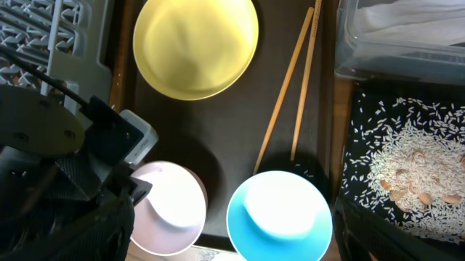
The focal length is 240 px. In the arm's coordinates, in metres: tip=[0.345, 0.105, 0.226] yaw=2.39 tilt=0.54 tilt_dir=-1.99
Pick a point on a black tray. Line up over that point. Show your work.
Black tray: at (211, 129)
Spot straight below the gripper: (261, 171)
Error right in the image ≈ -0.075 m
Error up in the image ≈ 0.053 m
Image right, in the arm's axes = (cos(yaw), sin(yaw)) = (cos(2.39), sin(2.39)) = (-0.731, 0.683)
Image up, in the arm's axes = (-sin(yaw), cos(yaw)) = (-0.683, -0.731)
Move = error right * image right + error up * image up = -0.075 * (-0.731, 0.683) + 0.053 * (-0.683, -0.731) = (0.019, -0.090) m
Goal = tip + move = (0.345, 0.105) + (0.019, -0.090) = (0.364, 0.015) m
Distance to move = sqrt(0.019^2 + (-0.090)^2) = 0.092 m
Lined up already (within 0.02 m)? 0.092 >= 0.02, so no
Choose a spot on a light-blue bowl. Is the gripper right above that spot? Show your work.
Light-blue bowl: at (259, 246)
Spot straight below the gripper: (261, 171)
Error right in the image ≈ -0.005 m
Error up in the image ≈ -0.096 m
Image right, in the arm's axes = (cos(yaw), sin(yaw)) = (cos(2.39), sin(2.39)) = (-0.731, 0.683)
Image up, in the arm's axes = (-sin(yaw), cos(yaw)) = (-0.683, -0.731)
Move = error right * image right + error up * image up = -0.005 * (-0.731, 0.683) + (-0.096) * (-0.683, -0.731) = (0.069, 0.067) m
Goal = tip + move = (0.345, 0.105) + (0.069, 0.067) = (0.414, 0.172) m
Distance to move = sqrt(0.069^2 + 0.067^2) = 0.096 m
Lined up (within 0.02 m)? 0.096 >= 0.02, so no
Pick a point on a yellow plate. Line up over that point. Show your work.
Yellow plate: at (196, 35)
Spot straight below the gripper: (261, 171)
Error right in the image ≈ -0.097 m
Error up in the image ≈ 0.194 m
Image right, in the arm's axes = (cos(yaw), sin(yaw)) = (cos(2.39), sin(2.39)) = (-0.731, 0.683)
Image up, in the arm's axes = (-sin(yaw), cos(yaw)) = (-0.683, -0.731)
Move = error right * image right + error up * image up = -0.097 * (-0.731, 0.683) + 0.194 * (-0.683, -0.731) = (-0.062, -0.208) m
Goal = tip + move = (0.345, 0.105) + (-0.062, -0.208) = (0.283, -0.103) m
Distance to move = sqrt((-0.062)^2 + (-0.208)^2) = 0.217 m
Lined up already (within 0.02 m)? 0.217 >= 0.02, so no
